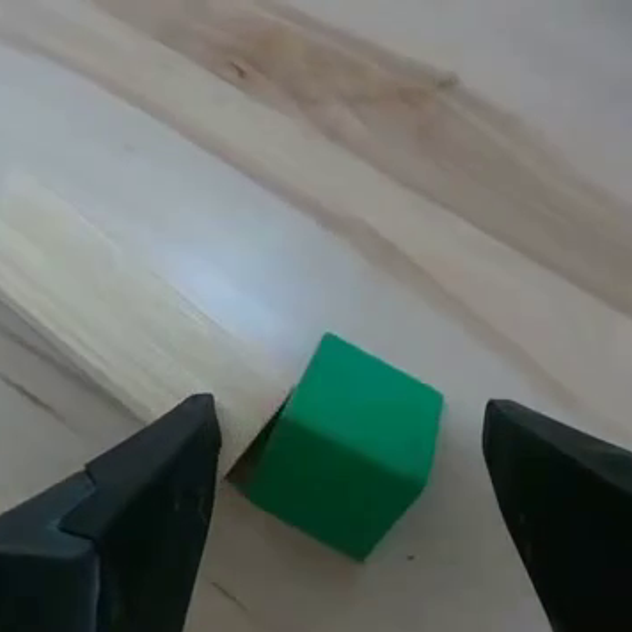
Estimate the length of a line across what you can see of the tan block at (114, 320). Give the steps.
True span: about 2.7 cm
Opposite edges: (76, 368), (154, 272)
Span in pixels = sqrt((154 - 76)^2 + (368 - 272)^2) = 124 px
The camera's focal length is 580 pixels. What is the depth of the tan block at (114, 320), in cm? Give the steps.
Depth = focal length * true span / span in pixels = 580 * 2.7 / 124 = 12.6 cm
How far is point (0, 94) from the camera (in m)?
0.141
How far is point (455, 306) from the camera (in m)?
0.137
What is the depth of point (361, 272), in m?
0.137
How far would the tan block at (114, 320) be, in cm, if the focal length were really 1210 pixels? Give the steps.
Depth = focal length * true span / span in pixels = 1210 * 2.7 / 124 = 26.3 cm
